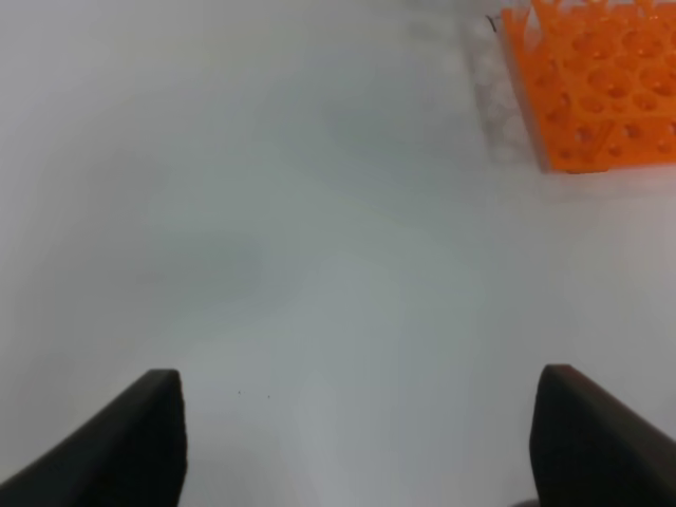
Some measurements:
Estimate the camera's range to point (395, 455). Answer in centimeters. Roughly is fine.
35cm
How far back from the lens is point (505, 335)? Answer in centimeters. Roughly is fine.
40cm
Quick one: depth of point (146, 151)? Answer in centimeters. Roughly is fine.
49cm
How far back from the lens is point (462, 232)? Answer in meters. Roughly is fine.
0.45m
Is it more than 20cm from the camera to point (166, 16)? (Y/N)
Y
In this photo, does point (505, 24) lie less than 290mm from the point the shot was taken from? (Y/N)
N
